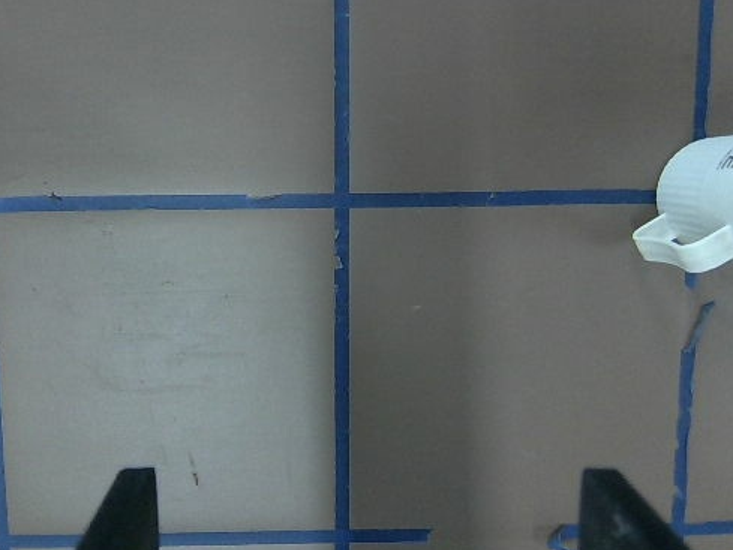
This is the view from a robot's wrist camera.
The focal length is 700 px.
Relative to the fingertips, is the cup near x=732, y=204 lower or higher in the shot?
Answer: In the shot, the cup near x=732, y=204 appears higher than the fingertips.
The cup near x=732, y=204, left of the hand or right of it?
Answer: To center on the cup near x=732, y=204, the arm must translate right.
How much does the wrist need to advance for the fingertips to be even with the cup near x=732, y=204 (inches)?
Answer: Measured along the approach axis, the fingertips are short of the cup near x=732, y=204 by 9 in.
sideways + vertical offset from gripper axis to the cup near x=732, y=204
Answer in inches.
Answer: The sideways and vertical offset from the gripper's axis to the cup near x=732, y=204 is 9 in right and 2 in up.
